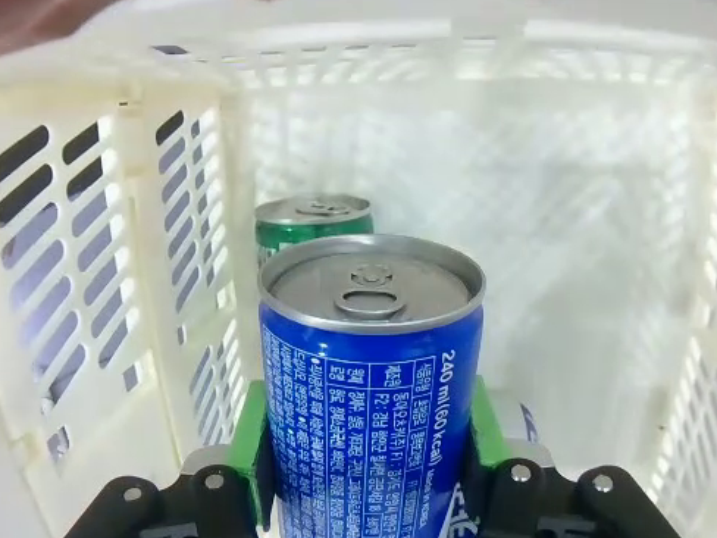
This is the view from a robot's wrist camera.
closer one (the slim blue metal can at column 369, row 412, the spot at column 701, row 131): the slim blue metal can at column 369, row 412
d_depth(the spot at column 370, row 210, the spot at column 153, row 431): 39 mm
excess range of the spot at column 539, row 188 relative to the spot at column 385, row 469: 123 mm
